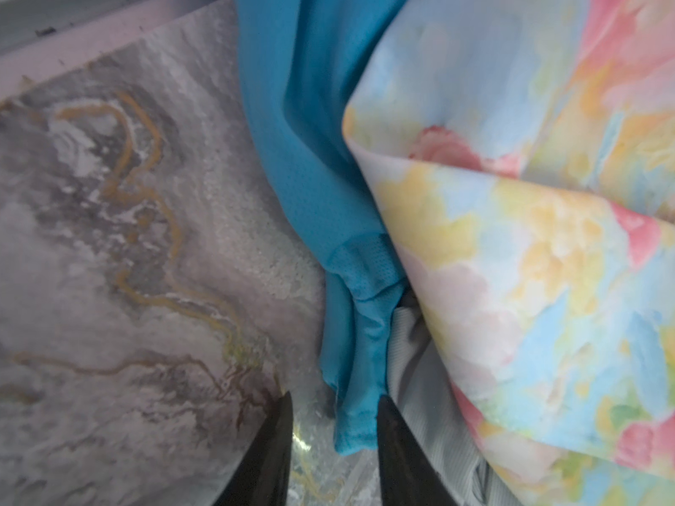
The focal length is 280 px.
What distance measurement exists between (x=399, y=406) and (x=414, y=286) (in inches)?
2.60

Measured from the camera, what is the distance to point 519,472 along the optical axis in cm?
8.7

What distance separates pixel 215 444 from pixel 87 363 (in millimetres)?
42

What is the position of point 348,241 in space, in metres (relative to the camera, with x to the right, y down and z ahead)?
(0.003, -0.003, 0.084)

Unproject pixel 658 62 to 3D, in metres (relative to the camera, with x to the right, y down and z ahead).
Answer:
(0.085, -0.047, 0.075)

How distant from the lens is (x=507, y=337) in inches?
2.80

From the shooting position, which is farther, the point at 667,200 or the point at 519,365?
the point at 667,200

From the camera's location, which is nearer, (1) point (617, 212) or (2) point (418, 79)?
(2) point (418, 79)

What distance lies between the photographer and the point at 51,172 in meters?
0.06

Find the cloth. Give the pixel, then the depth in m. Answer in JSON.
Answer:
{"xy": [318, 184], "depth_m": 0.073}

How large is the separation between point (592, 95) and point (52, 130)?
13.4 centimetres

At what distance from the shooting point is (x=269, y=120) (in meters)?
0.07

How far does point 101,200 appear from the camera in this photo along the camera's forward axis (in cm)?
6.5

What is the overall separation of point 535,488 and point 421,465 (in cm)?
5.3

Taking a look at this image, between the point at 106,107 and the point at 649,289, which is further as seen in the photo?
the point at 649,289

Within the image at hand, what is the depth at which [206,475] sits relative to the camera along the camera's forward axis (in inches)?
3.33

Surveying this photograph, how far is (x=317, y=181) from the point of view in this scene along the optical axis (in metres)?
0.07

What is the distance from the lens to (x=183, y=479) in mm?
80
